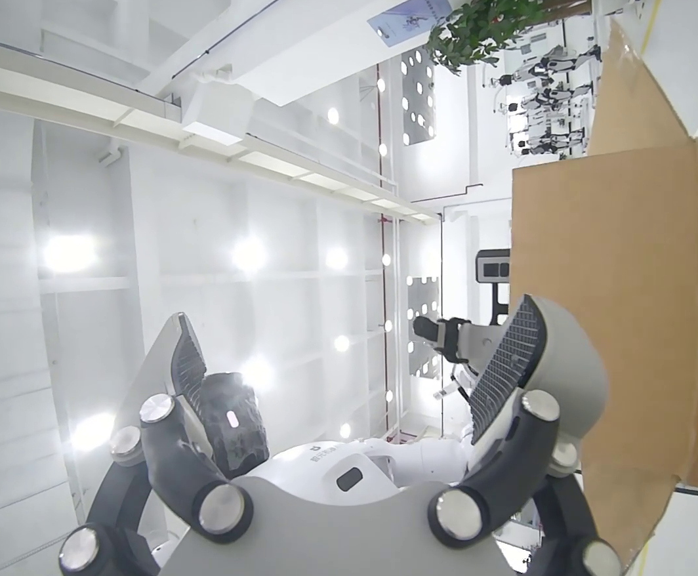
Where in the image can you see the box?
(618, 323)

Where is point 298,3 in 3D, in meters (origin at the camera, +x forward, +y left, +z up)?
(3.153, 0.538, 2.993)

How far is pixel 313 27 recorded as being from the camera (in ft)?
10.291

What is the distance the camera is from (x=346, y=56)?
3538 millimetres

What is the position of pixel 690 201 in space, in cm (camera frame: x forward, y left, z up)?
(24.1, -27.3, 6.8)

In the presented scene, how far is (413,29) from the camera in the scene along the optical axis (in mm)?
3234

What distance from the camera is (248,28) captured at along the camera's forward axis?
137.56 inches

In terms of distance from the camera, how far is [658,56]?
2244mm

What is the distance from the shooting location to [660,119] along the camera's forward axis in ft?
0.766

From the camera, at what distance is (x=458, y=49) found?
2941 millimetres

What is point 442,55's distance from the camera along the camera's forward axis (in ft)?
10.121
